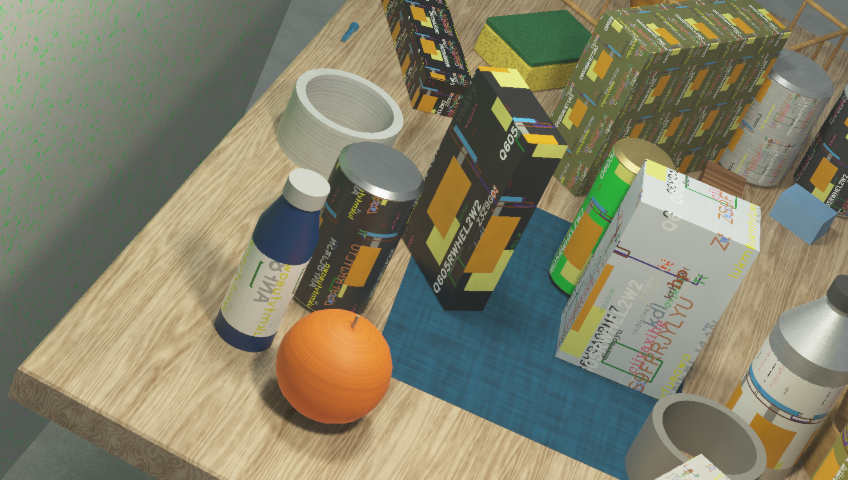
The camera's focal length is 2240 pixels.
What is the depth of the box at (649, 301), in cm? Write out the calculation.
True size ≈ 16.8 cm
Endpoints: (608, 378), (712, 187)
Apparent size = √((712 − 608)² + (378 − 187)²) = 217 px
Depth = focal length × true size ÷ apparent size = 2240 × 16.8 ÷ 217 = 173.4 cm
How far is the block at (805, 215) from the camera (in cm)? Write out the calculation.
True size ≈ 5.2 cm
Endpoints: (779, 196), (826, 231)
Apparent size = √((826 − 779)² + (231 − 196)²) = 59 px
Depth = focal length × true size ÷ apparent size = 2240 × 5.2 ÷ 59 = 197.4 cm
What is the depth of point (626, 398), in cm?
171.7
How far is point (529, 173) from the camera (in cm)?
164.8
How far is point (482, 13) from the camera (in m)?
2.115
